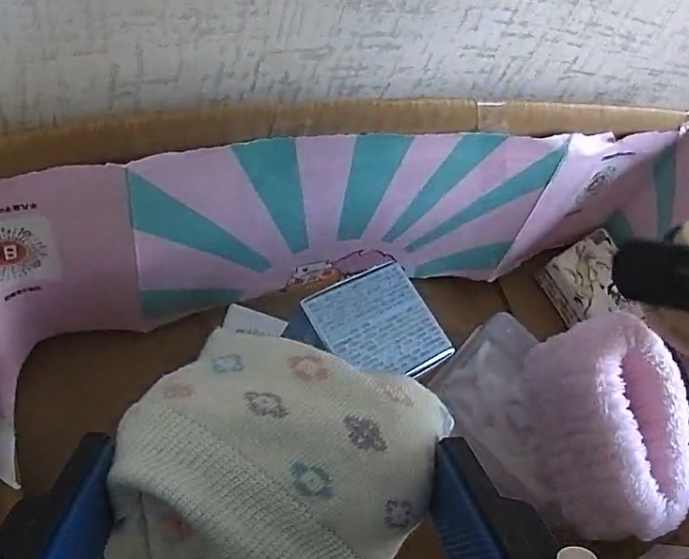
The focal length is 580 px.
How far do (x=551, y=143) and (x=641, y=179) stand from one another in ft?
0.25

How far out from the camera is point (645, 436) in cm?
16.1

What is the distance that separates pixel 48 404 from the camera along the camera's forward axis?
189mm

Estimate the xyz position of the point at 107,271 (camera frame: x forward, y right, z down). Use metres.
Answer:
(0.180, -0.078, -0.003)

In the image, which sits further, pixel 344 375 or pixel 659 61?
pixel 659 61

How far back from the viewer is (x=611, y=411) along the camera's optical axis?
156 millimetres

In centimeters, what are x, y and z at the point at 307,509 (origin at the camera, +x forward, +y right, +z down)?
(10.2, -0.6, 4.3)

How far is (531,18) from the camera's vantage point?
0.572 feet

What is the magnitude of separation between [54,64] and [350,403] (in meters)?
0.11

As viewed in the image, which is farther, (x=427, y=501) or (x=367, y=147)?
(x=367, y=147)

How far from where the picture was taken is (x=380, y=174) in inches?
7.36

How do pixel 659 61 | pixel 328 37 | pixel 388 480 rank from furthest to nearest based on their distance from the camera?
pixel 659 61
pixel 328 37
pixel 388 480

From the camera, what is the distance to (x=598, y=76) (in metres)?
0.21

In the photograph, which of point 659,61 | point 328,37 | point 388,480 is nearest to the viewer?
point 388,480

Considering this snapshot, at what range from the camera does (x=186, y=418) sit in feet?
0.35

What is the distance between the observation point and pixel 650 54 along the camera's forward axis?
207 millimetres

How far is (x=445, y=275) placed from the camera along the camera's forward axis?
0.865 feet

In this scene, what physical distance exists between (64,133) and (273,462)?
101 millimetres

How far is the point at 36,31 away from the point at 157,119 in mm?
42

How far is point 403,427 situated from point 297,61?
10.4cm

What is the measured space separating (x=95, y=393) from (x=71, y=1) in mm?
139

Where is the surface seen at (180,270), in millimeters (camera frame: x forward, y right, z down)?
(192, -56, -4)
